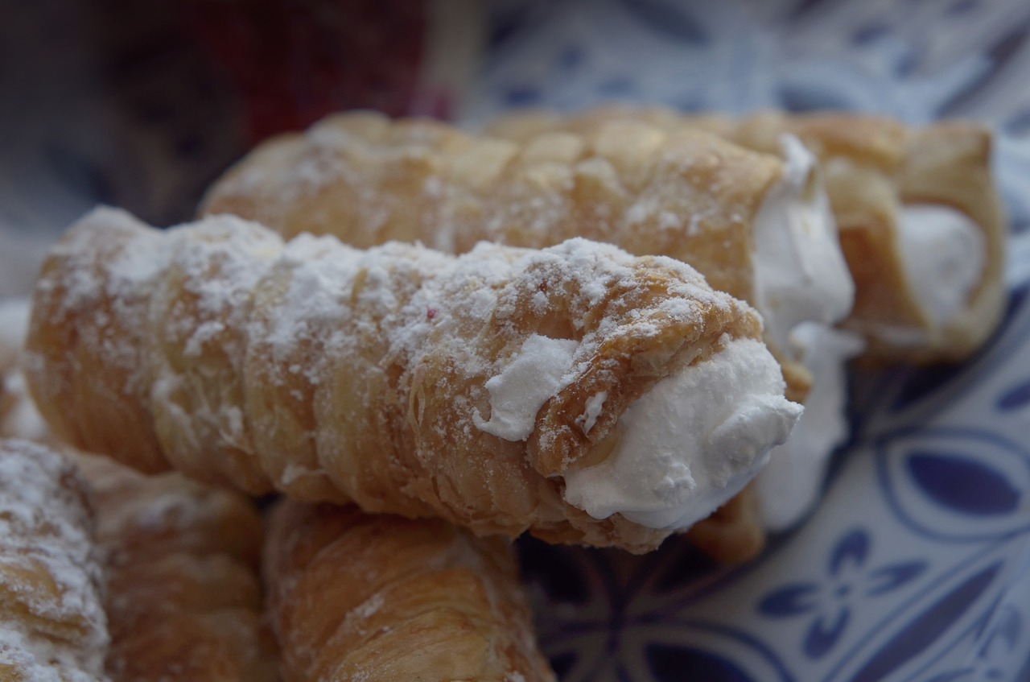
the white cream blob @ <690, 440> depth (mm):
168
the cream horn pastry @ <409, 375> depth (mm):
180
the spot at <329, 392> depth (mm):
185
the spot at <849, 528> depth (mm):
227
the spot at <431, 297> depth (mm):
183
